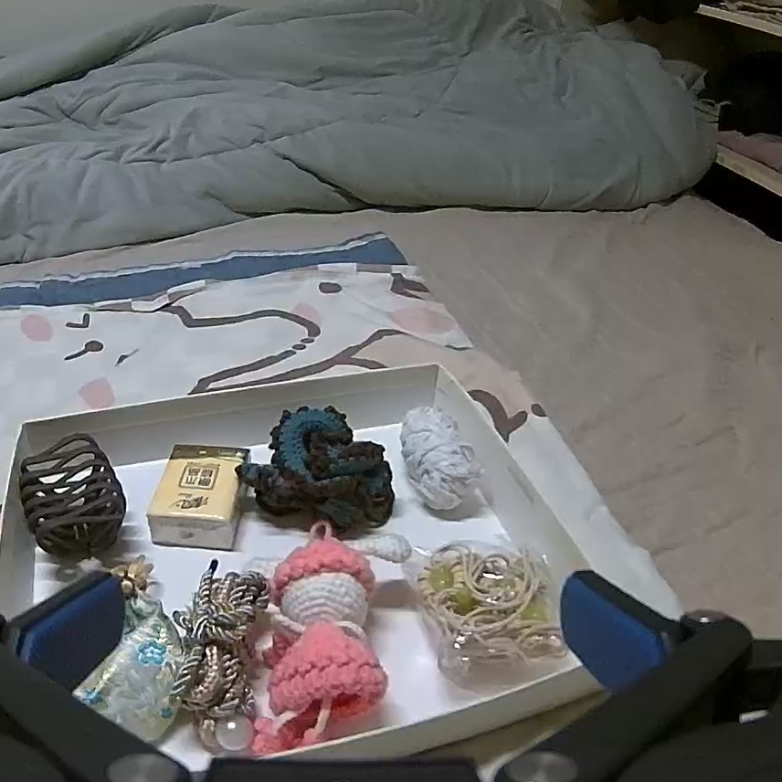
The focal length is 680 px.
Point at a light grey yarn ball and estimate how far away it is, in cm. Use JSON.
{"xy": [438, 460], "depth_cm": 43.3}
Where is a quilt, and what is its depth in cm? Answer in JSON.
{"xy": [151, 139], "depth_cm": 81.9}
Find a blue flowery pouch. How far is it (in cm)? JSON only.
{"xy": [136, 666], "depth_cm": 31.0}
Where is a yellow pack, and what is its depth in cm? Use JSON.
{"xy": [197, 496], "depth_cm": 41.2}
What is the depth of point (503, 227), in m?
0.89
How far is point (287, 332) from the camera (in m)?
0.62
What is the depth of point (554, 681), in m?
0.29
